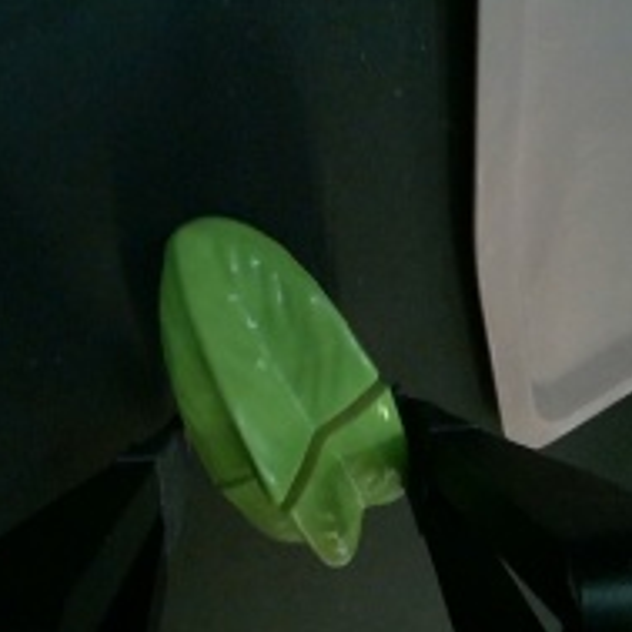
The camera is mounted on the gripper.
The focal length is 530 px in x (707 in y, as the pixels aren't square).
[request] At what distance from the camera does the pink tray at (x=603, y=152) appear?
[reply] 0.157 m
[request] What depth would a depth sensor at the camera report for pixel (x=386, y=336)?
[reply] 0.156 m
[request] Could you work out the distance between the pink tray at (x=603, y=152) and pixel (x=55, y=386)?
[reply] 0.159 m
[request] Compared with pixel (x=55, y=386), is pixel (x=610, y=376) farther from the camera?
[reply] Yes
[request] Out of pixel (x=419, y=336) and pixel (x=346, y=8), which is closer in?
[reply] Pixel (x=346, y=8)
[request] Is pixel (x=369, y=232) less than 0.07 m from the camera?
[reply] No
